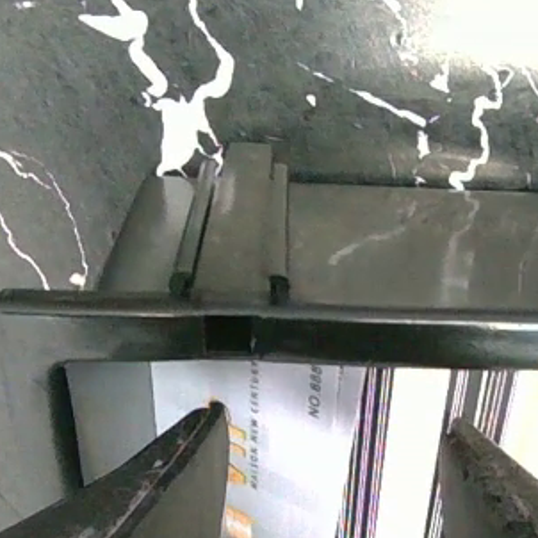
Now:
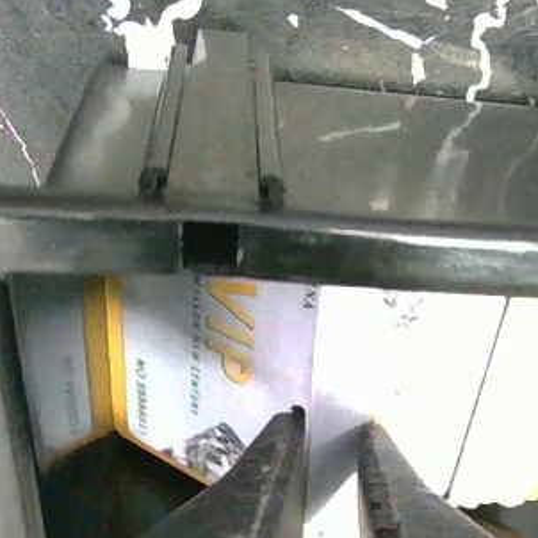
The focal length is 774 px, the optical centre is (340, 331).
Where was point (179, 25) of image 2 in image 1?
[209, 103]
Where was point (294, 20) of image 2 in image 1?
[312, 100]
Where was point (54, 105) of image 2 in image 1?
[96, 170]
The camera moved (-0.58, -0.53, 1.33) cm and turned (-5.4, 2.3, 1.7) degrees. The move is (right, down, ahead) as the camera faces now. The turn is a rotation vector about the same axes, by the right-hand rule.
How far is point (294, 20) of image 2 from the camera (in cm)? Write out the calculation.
In image 1: (312, 100)
Lens distortion: small
Without the rotation = (312, 100) rotated by (5.4, -2.3, -1.7) degrees = (271, 19)
Parallax in x = 271 − 294 = -23 px
Pixels from centre = 271 − 340 = -69 px
Depth = (focal length × move right − pixels from centre × move ahead) ÷ parallax = (774 × (-0.58) − (-69) × 1.33) ÷ (-23) = (-448.92 − (-91.77)) ÷ (-23) = -357.15 ÷ (-23) = 15.5 cm
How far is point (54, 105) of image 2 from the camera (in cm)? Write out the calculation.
In image 1: (96, 170)
Lens distortion: small
Without the rotation = (96, 170) rotated by (5.4, -2.3, -1.7) degrees = (49, 97)
Parallax in y = 97 − 105 = -8 px, too small to triangulate
Estimated depth ≈ 16.0 cm
